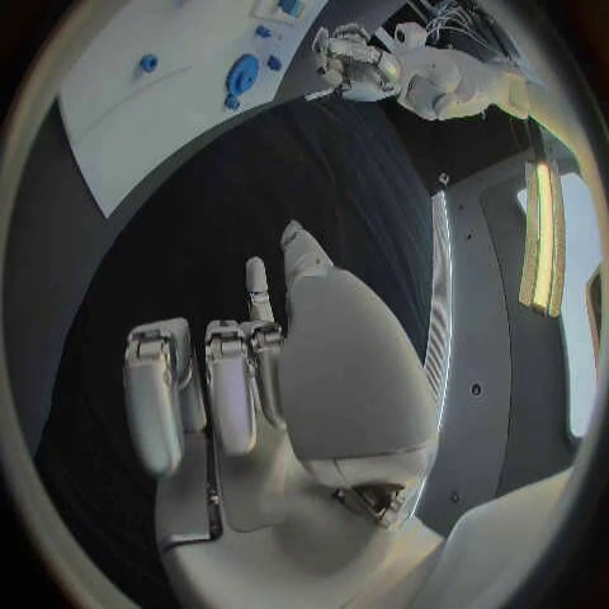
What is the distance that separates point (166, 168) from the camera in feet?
0.625

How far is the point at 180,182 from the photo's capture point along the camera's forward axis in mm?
233

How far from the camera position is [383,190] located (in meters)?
1.067

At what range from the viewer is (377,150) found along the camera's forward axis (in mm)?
1151

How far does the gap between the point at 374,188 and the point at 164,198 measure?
47.60 inches

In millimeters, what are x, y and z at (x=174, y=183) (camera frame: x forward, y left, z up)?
(222, 222, 172)

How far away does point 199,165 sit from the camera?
0.258m

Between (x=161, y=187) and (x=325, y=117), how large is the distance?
3.701ft

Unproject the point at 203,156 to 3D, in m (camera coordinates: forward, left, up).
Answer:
(0.258, 0.193, 0.237)

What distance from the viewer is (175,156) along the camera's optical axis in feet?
0.630

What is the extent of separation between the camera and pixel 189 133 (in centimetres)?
17.9

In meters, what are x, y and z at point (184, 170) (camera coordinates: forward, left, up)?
(0.233, 0.213, 0.198)

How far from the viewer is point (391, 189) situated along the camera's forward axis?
113.1 cm

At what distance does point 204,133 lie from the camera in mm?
215
